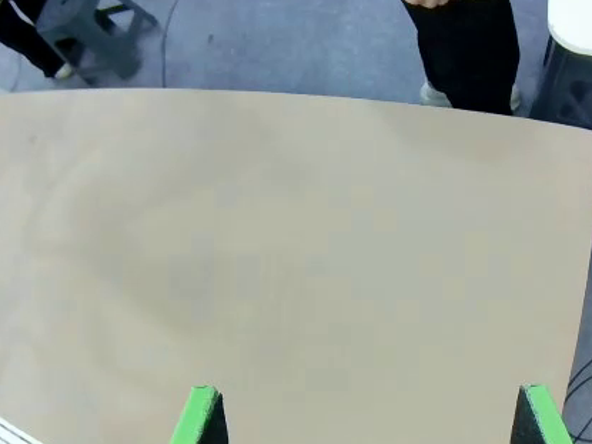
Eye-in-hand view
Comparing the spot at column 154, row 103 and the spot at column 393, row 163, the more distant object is the spot at column 154, row 103.
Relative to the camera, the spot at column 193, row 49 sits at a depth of 205 cm.
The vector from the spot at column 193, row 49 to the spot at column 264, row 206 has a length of 158 cm.
